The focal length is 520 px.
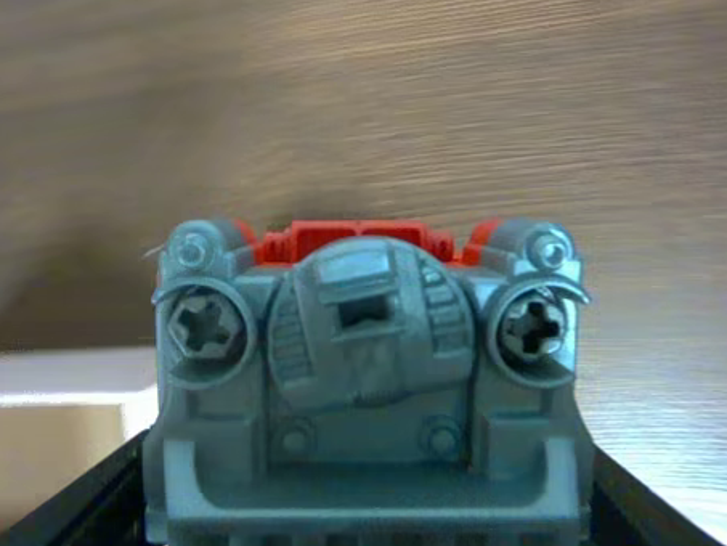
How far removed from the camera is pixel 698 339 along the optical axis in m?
0.279

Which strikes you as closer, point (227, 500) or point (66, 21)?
point (227, 500)

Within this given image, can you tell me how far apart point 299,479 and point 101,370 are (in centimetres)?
22.9

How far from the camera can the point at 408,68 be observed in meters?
0.284

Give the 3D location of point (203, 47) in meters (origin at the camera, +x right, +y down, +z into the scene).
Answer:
(-0.093, -0.131, 0.295)

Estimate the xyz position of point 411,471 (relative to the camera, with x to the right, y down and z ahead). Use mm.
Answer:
(6, 27, 70)

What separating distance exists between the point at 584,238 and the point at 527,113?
73mm

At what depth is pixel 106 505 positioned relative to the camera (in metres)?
0.064

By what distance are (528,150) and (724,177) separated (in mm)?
98

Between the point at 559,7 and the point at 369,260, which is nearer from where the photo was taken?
the point at 369,260

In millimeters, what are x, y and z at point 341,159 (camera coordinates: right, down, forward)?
(-13, -64, 292)

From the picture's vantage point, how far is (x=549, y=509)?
2.70 inches

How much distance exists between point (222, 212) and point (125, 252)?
66mm

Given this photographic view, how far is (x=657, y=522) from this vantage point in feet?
0.208

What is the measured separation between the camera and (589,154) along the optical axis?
278 millimetres

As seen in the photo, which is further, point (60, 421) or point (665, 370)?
point (60, 421)

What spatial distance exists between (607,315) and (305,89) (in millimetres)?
206

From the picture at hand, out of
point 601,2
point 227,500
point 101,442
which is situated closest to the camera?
point 227,500

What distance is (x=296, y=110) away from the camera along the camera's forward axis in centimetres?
29.2

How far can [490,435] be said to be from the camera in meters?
0.069

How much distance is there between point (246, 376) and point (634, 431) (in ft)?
0.913

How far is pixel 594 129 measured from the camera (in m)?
0.277

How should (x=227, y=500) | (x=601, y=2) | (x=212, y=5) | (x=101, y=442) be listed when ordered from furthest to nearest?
(x=101, y=442) > (x=212, y=5) > (x=601, y=2) > (x=227, y=500)
